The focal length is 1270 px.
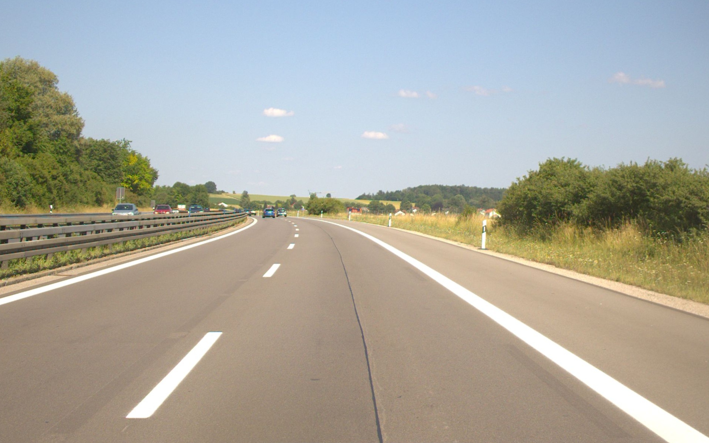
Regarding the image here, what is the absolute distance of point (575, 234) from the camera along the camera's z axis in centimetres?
4621

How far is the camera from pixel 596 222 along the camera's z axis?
45.8 meters

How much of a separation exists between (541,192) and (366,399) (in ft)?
144

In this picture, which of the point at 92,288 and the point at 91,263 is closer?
the point at 92,288

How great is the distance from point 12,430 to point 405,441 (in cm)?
260

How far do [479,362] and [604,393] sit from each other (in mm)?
2088

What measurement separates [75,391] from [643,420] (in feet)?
14.6

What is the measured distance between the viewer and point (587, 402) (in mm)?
9875

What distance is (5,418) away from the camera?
8.92m

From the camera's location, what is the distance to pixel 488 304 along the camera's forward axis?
19561mm

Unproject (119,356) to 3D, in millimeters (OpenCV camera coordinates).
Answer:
(-2333, 1328, 12646)

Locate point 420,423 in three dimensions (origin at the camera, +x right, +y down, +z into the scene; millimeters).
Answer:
(456, 1393, 8836)

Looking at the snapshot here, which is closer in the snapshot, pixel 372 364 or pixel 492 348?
pixel 372 364

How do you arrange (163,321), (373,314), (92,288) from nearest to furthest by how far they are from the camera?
(163,321)
(373,314)
(92,288)

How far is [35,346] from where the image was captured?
13.3 meters

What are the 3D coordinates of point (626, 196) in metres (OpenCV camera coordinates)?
(8.81, -0.80, 41.33)

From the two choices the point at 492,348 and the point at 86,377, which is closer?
the point at 86,377

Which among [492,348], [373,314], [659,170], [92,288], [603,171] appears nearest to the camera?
[492,348]

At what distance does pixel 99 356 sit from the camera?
495 inches

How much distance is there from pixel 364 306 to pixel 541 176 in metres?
41.2

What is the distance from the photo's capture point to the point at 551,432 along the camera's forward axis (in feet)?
28.3

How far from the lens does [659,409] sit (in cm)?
965

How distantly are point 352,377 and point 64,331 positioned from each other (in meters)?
4.84
